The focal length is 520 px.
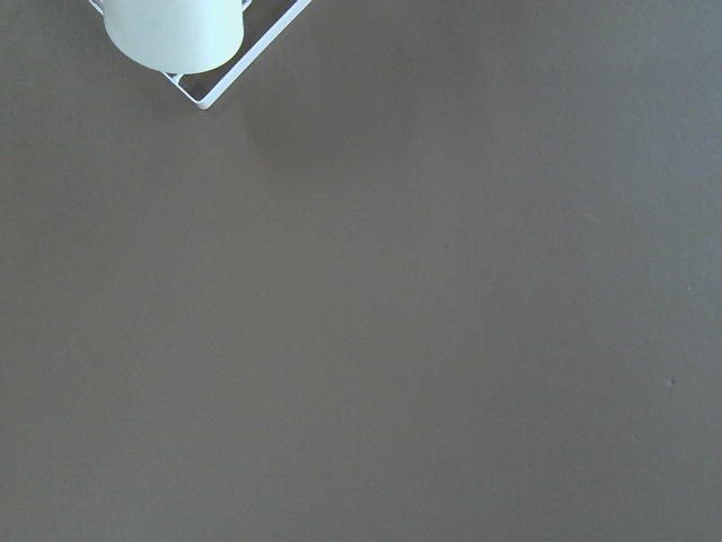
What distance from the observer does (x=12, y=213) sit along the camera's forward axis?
388mm

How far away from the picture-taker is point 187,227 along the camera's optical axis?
0.39 meters

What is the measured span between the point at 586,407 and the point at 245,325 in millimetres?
260

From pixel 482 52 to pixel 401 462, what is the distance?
0.31m

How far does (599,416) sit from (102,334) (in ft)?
1.22

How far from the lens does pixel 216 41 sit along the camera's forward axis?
29.7cm

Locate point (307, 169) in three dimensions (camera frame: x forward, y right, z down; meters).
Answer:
(0.391, -0.040, -0.078)

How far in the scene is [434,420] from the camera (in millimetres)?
388

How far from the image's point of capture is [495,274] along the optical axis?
391 mm

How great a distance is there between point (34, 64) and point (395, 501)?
422 mm

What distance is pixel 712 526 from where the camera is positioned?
0.39 meters

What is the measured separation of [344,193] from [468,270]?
0.11 meters

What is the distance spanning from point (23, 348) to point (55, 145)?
0.15 meters

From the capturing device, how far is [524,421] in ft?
1.28

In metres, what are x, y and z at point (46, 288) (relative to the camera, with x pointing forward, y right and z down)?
(0.387, -0.233, 0.011)

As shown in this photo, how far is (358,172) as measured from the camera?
0.39 metres

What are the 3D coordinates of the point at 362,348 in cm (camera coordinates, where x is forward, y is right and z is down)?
(38.9, 0.1, 5.5)

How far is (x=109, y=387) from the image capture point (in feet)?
1.27
